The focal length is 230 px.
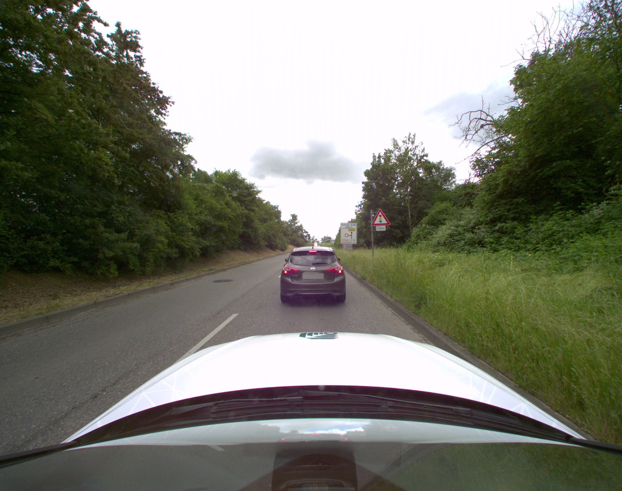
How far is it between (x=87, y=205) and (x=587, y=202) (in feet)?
63.5

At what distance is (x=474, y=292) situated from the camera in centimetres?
377

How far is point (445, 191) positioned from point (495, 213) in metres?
21.3

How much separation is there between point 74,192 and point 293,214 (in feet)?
235

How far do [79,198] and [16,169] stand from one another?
3.56 metres

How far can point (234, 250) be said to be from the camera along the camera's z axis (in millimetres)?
24101

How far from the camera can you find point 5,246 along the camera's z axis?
6.66m

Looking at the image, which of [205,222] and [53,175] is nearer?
[53,175]

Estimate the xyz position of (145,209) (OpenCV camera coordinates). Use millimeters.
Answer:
(-8190, -1663, 11197)

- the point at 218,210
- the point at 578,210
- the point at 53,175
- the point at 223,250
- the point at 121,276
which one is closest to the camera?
the point at 53,175

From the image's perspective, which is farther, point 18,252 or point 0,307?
point 18,252

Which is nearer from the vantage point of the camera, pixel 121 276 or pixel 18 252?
pixel 18 252

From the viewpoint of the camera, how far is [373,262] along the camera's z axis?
9476 millimetres

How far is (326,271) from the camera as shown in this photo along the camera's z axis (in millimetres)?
6035

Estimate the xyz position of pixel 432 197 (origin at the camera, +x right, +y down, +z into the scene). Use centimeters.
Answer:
(1598, -633, 3189)

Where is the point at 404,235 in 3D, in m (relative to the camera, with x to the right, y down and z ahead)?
(11.66, -1.17, 30.47)

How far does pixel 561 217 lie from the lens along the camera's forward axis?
10410 mm

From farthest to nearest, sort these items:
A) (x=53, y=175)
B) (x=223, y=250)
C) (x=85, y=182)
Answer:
(x=223, y=250) → (x=85, y=182) → (x=53, y=175)

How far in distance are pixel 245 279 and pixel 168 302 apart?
14.0ft

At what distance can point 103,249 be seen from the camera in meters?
7.96

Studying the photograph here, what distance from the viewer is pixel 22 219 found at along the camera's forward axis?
6196 mm

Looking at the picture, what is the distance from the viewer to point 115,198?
28.1 feet

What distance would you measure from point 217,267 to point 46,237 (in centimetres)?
744
